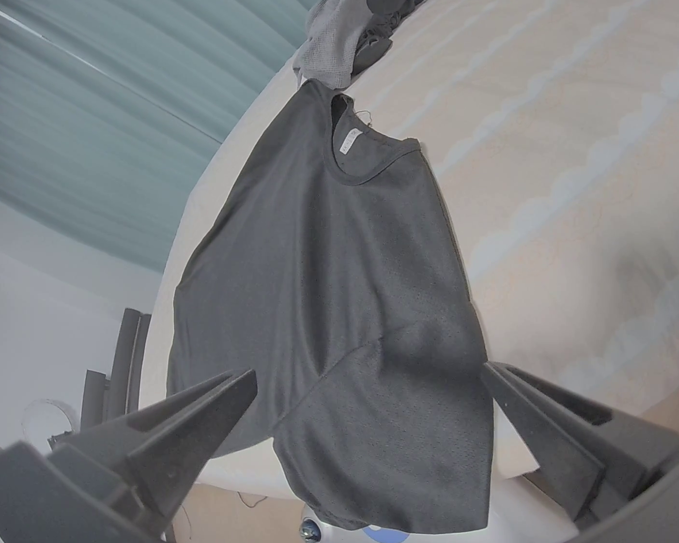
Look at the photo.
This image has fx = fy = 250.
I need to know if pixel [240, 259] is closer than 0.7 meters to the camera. yes
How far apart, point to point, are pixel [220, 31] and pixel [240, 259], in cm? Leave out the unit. 151.2
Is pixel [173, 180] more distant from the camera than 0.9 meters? yes
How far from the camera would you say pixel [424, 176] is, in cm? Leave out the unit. 16.1
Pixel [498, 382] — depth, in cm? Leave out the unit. 7.7
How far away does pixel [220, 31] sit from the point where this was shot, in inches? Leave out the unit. 37.4
